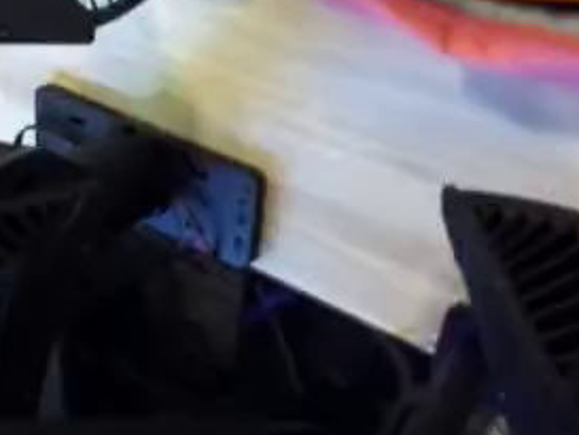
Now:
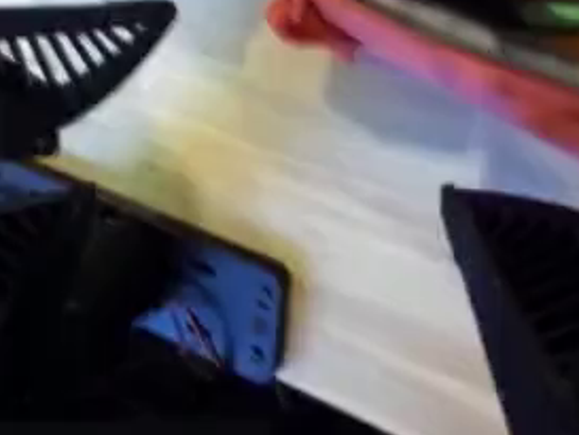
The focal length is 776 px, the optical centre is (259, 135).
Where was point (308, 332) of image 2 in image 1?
[278, 225]
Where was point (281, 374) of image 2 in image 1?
[256, 263]
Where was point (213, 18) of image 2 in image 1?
out of view
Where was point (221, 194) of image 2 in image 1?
[217, 114]
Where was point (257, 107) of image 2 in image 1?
[245, 44]
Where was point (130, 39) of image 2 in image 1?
out of view
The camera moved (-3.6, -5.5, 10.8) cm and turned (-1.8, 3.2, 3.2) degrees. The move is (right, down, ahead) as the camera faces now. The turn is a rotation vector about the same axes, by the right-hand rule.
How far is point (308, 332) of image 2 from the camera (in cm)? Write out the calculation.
Same point in image 1: (278, 225)
Lens distortion: small
Corrected for the turn = (278, 225) rotated by (1.8, -3.2, -3.2) degrees = (239, 200)
Parallax in y = 200 - 332 = -132 px
Pixels from centre = 200 - 135 = 65 px
Depth = (focal length × move down - pixels from centre × move ahead) / parallax = (776 × (-5.5) - 65 × 10.8) / (-132) = (-4268 - 702) / (-132) = -4970 / (-132) = 37.7 cm
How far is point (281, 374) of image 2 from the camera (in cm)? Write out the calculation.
Same point in image 1: (256, 263)
Lens distortion: small
Corrected for the turn = (256, 263) rotated by (1.8, -3.2, -3.2) degrees = (219, 239)
Parallax in y = 239 - 374 = -135 px
Pixels from centre = 239 - 135 = 104 px
Depth = (focal length × move down - pixels from centre × move ahead) / parallax = (776 × (-5.5) - 104 × 10.8) / (-135) = (-4268 - 1123.2) / (-135) = -5391.2 / (-135) = 39.9 cm
